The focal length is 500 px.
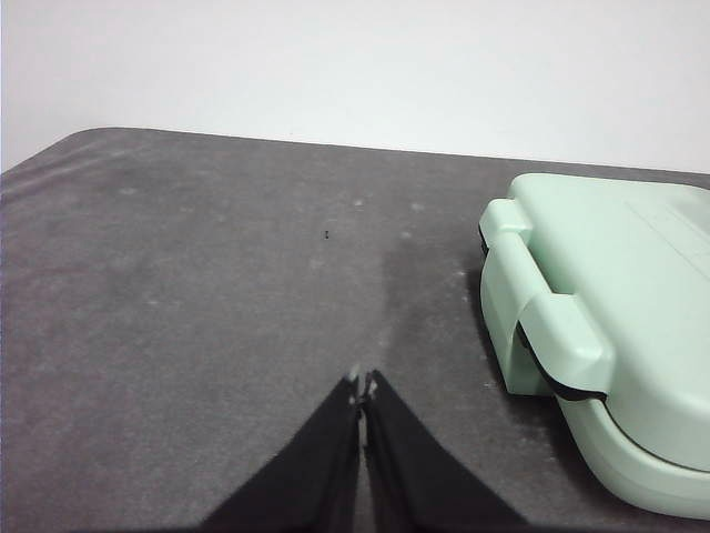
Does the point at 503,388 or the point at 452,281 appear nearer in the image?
the point at 503,388

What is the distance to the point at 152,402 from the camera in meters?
0.279

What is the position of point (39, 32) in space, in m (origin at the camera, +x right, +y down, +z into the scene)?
(-0.397, -0.288, 0.617)

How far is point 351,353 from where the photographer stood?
326 millimetres

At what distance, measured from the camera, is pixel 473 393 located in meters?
0.305

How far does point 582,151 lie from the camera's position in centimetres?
71.4

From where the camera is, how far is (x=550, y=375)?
9.10 inches

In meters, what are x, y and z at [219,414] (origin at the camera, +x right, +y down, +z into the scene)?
(-0.079, 0.081, 0.276)

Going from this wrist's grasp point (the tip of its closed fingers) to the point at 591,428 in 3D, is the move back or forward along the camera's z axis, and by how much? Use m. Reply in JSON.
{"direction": "forward", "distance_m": 0.105}

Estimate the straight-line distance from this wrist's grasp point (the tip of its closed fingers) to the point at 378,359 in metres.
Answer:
0.203

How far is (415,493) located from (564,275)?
0.230 meters

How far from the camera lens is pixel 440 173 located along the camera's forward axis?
0.635m

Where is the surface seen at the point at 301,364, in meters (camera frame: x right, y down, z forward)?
(-0.039, 0.061, 0.314)

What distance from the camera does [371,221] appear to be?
499mm

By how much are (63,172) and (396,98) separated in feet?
1.328

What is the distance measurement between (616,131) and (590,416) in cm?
59.0

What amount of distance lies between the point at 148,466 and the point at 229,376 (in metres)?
0.068

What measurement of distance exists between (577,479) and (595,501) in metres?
0.013

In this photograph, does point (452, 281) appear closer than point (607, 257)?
No

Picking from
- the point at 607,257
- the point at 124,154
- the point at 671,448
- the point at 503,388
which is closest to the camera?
the point at 671,448

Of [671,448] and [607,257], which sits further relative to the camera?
[607,257]

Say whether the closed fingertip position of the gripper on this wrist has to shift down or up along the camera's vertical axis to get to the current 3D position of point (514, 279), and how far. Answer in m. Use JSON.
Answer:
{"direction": "up", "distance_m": 0.023}

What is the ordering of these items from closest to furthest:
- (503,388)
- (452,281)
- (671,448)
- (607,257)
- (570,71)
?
(671,448) → (607,257) → (503,388) → (452,281) → (570,71)

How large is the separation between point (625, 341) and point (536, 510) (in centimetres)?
9.2

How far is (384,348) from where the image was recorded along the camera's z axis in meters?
0.334

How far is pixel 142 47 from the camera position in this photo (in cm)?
63.0

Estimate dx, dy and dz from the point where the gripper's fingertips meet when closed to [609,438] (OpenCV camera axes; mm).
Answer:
(103, 43, 92)
